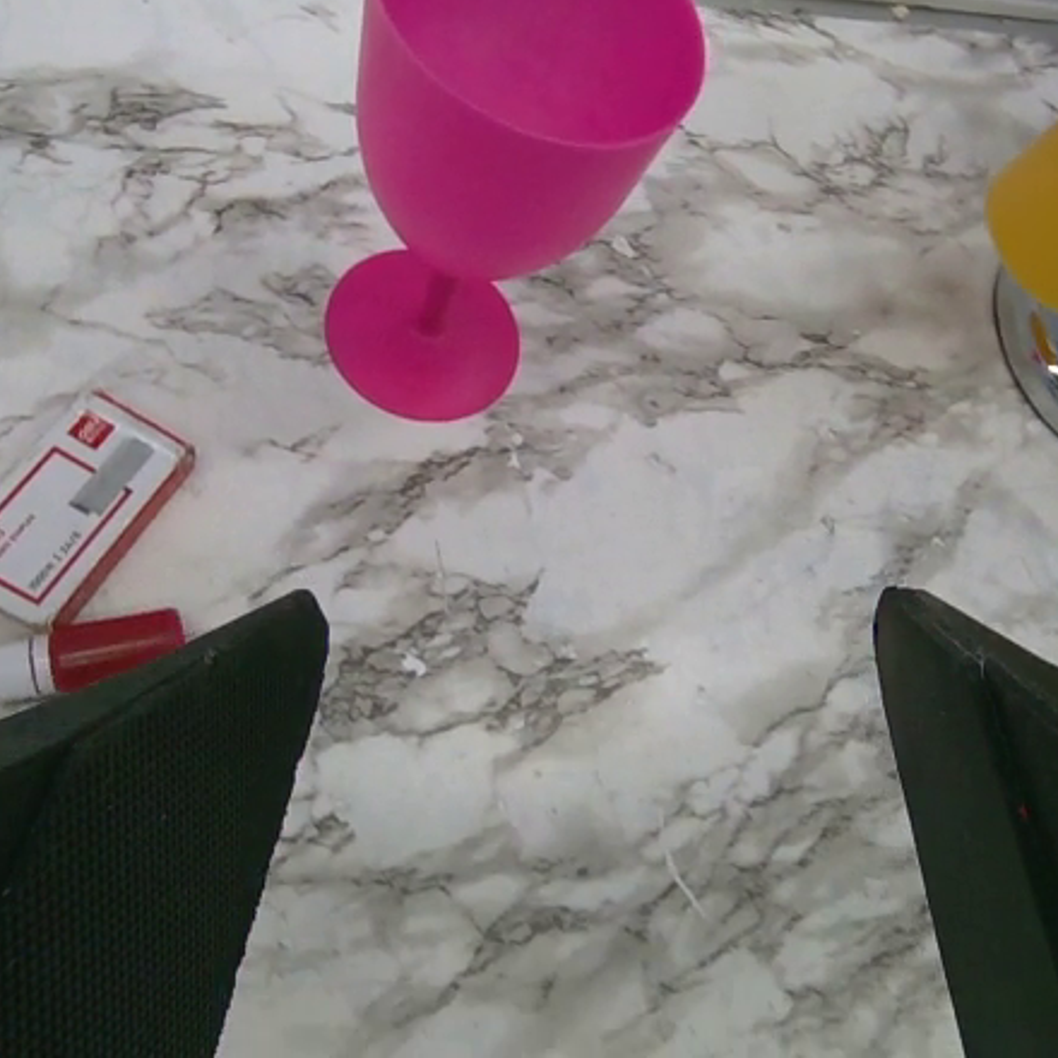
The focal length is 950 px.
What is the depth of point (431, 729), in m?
0.314
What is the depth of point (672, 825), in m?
0.334
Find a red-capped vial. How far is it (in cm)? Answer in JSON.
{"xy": [78, 655], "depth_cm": 26.8}
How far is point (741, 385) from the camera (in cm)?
41.5
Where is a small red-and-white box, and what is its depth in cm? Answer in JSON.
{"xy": [42, 542], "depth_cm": 27.7}
